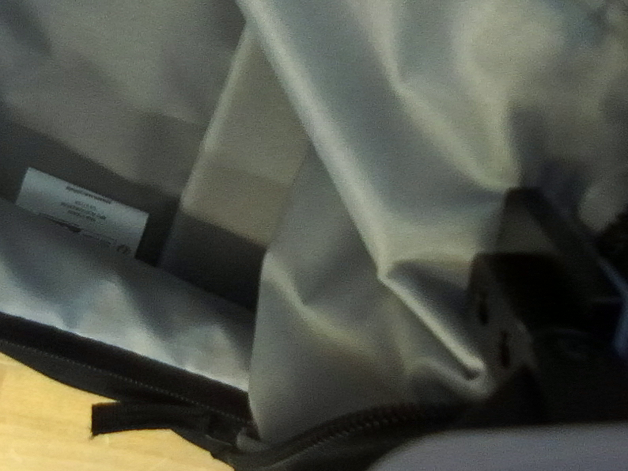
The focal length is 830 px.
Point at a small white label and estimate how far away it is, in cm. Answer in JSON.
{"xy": [84, 211], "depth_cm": 29.2}
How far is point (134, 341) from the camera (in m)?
0.26
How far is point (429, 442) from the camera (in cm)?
8.0
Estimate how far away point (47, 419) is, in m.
0.35
